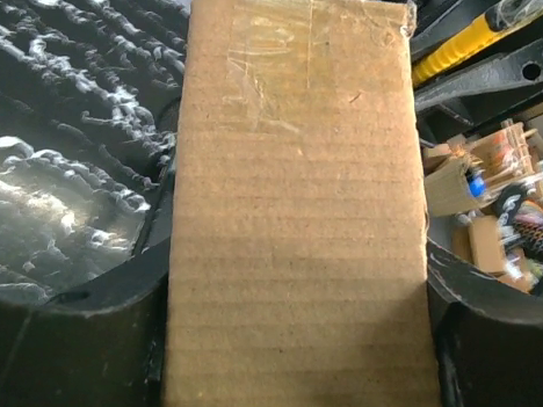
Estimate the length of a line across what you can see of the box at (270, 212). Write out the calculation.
Real size ≈ 5.0 cm
Edges: (174, 212), (425, 212)
Apparent size = 425 - 174 = 251 px
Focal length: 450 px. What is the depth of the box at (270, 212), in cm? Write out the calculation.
Distance = focal length · real size / apparent size = 450 · 5.0 / 251 = 9.0 cm
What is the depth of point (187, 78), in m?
0.097
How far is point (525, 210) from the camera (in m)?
3.359
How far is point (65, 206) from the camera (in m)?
0.500
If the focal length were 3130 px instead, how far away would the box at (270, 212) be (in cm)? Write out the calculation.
Distance = focal length · real size / apparent size = 3130 · 5.0 / 251 = 62.4 cm
